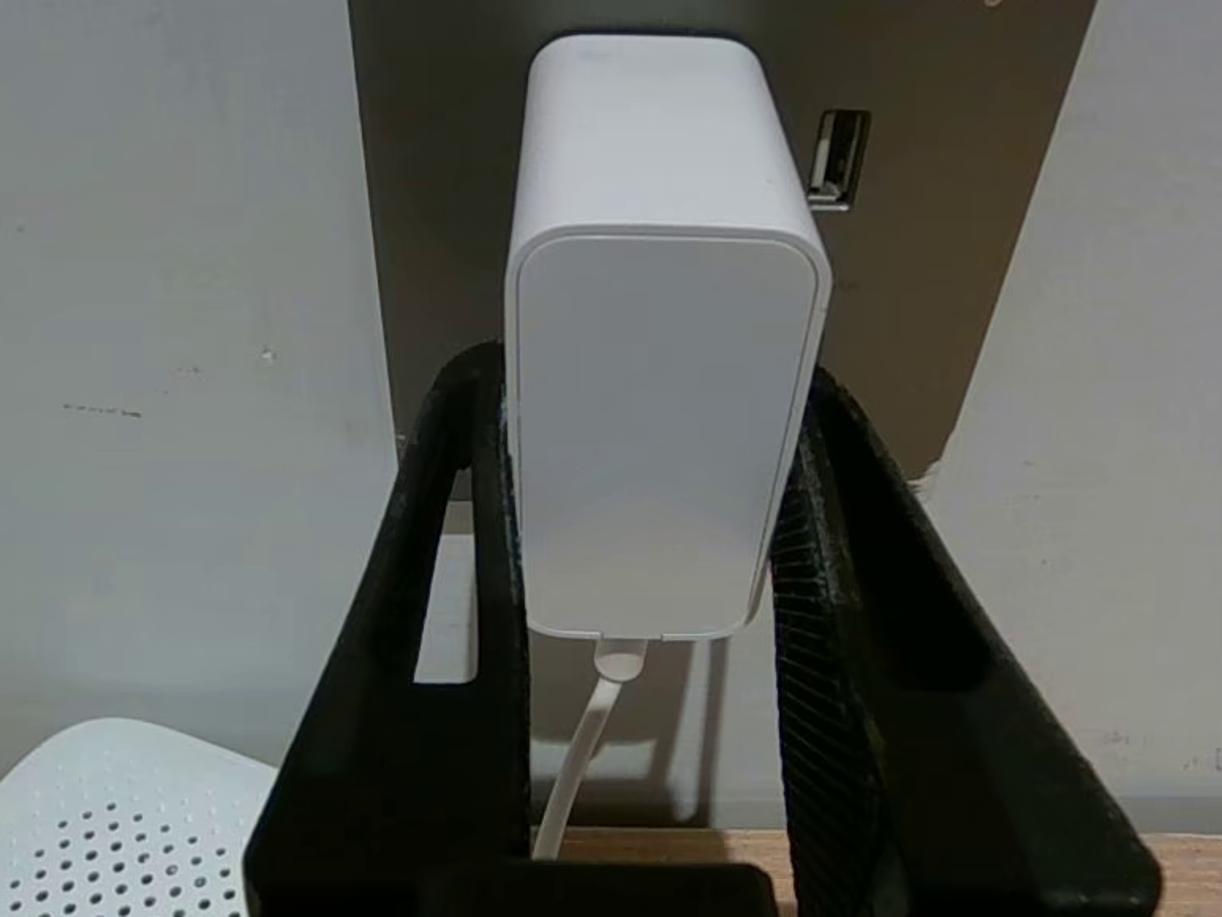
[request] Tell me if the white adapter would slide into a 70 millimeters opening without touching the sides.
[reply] yes
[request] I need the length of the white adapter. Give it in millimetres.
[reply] 69
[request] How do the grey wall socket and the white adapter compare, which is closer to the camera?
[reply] white adapter
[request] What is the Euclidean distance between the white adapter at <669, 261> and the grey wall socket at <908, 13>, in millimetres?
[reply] 56
